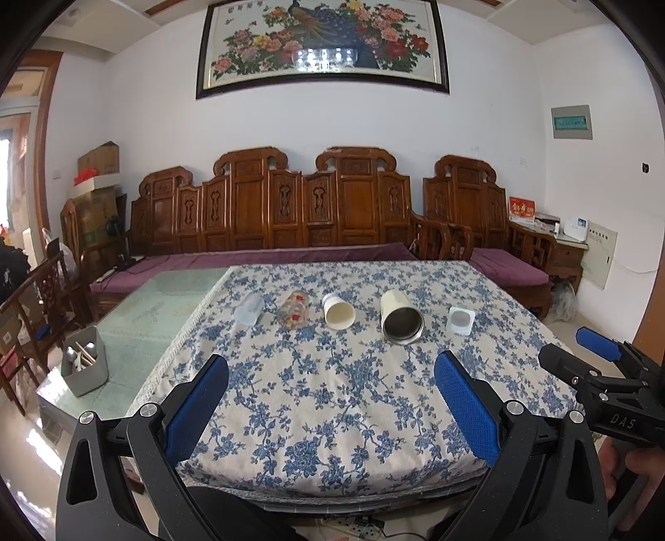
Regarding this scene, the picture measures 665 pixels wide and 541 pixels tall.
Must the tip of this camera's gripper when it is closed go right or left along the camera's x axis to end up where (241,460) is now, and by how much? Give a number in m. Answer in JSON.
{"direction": "left", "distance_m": 0.126}

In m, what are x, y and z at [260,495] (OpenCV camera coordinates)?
(-0.104, 0.309, 0.264)

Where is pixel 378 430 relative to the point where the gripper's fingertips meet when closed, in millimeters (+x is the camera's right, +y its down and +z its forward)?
(71, 185, 202)

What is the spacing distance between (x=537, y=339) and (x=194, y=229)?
1.918 m

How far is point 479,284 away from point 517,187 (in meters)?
1.446

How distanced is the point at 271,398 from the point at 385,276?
596 mm

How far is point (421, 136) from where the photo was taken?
1.473 m

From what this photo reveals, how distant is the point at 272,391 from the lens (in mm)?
407

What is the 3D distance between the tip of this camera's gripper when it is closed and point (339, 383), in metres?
0.329

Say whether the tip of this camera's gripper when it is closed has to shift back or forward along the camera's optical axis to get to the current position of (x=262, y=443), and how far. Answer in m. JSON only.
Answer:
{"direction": "forward", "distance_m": 0.179}

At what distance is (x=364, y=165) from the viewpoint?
5.001 ft

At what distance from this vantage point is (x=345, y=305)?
1.891 feet

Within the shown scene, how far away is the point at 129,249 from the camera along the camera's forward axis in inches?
61.35

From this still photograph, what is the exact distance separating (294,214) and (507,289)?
4.366 feet

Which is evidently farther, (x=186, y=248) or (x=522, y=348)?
(x=186, y=248)

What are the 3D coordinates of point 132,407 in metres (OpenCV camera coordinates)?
(-0.373, 0.233, 0.326)

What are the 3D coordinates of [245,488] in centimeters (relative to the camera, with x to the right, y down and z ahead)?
(-12.3, 29.2, 26.0)

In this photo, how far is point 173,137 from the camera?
4.635ft

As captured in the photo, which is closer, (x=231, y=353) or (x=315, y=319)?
(x=231, y=353)

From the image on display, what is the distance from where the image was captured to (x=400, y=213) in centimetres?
158.1

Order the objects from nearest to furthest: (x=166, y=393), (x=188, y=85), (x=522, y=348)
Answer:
(x=166, y=393)
(x=522, y=348)
(x=188, y=85)

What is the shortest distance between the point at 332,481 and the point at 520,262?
160.4 cm

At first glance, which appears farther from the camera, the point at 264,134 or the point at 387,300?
the point at 264,134

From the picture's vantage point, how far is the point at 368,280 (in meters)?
0.846

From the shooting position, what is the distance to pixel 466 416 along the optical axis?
0.261 ft

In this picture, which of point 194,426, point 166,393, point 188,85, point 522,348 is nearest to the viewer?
point 194,426

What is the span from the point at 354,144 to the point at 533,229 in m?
1.359
